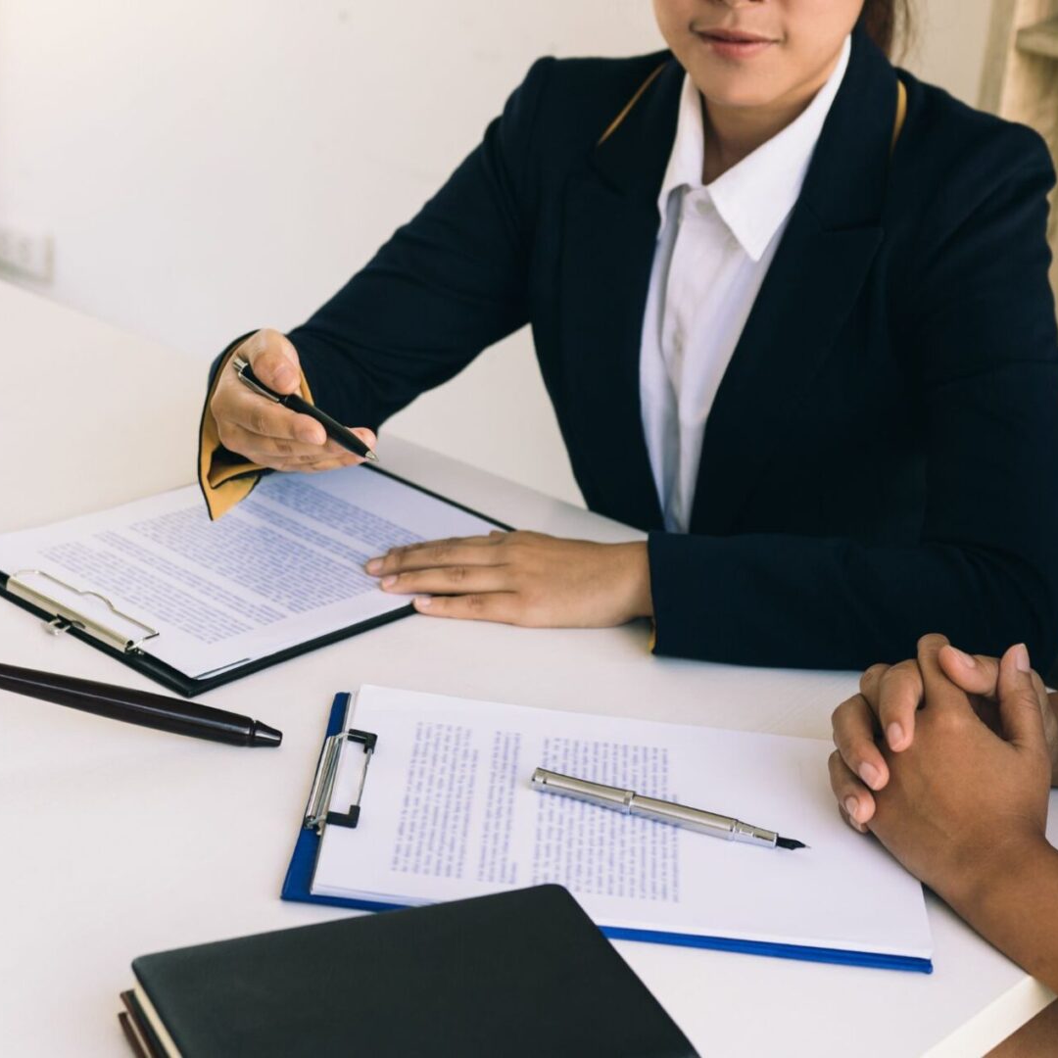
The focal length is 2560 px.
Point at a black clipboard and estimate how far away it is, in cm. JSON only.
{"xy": [168, 671], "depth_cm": 130.3}
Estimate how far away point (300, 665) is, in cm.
132.6
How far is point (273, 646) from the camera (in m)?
1.329
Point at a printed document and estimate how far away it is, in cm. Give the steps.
Location: (596, 850)
Endpoints: (342, 773), (917, 884)
Apparent size = sqrt((917 - 342)^2 + (884 - 773)^2) = 586 px
True size: about 27.2 cm
Depth = focal length * true size / apparent size = 2560 * 27.2 / 586 = 118.8 cm
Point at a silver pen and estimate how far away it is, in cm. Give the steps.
Location: (658, 810)
Endpoints: (530, 778), (805, 845)
Apparent size = sqrt((805 - 530)^2 + (845 - 778)^2) = 283 px
True size: about 13.3 cm
Depth = focal length * true size / apparent size = 2560 * 13.3 / 283 = 120.3 cm
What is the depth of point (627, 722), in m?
1.286
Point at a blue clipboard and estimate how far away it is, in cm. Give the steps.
Location: (655, 937)
Endpoints: (305, 822), (929, 970)
Apparent size = sqrt((929 - 305)^2 + (970 - 822)^2) = 641 px
True size: about 28.7 cm
Depth = focal length * true size / apparent size = 2560 * 28.7 / 641 = 114.6 cm
